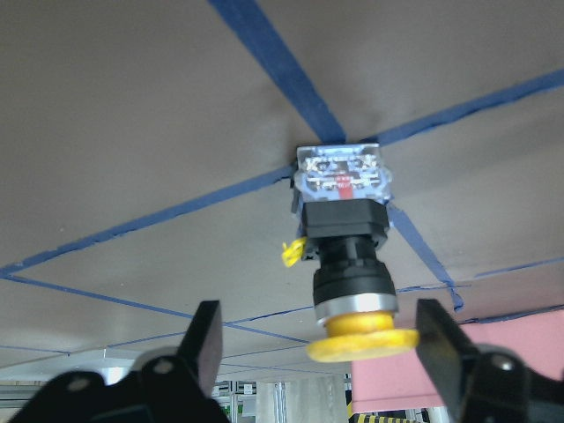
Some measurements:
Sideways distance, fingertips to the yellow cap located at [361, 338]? Right by 0.011 meters.
